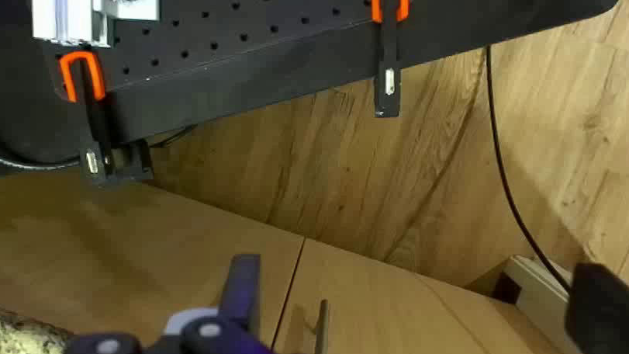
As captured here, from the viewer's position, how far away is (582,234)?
1.18m

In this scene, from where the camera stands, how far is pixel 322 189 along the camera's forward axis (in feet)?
3.96

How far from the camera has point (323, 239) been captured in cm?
121.5

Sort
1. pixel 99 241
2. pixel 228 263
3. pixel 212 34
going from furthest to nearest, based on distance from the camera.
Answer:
pixel 228 263 > pixel 99 241 > pixel 212 34

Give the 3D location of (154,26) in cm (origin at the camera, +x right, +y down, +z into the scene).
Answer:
(-12.3, -11.5, 44.6)

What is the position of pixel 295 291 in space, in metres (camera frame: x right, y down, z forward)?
(-0.027, 0.160, 0.787)

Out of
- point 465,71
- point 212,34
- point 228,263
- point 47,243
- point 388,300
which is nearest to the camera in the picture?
point 212,34

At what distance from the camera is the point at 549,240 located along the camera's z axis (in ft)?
3.87

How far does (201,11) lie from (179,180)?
81.1cm

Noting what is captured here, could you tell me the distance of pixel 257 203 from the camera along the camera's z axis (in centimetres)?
121.5

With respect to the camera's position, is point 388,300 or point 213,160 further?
point 213,160

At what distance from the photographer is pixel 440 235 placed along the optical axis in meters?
1.20

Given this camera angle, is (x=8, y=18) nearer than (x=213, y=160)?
Yes

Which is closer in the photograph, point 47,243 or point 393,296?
point 47,243

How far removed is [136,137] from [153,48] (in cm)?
7.4

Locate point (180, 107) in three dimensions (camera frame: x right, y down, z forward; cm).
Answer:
(-10.8, -5.5, 46.2)

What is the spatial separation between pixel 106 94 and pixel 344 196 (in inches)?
31.01

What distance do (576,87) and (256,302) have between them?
117.3 centimetres

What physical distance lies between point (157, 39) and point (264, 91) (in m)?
0.09

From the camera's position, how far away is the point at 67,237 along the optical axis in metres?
0.68

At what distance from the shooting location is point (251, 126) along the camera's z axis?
1206 millimetres

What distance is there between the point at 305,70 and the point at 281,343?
0.30 meters

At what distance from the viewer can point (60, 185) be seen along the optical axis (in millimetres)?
907
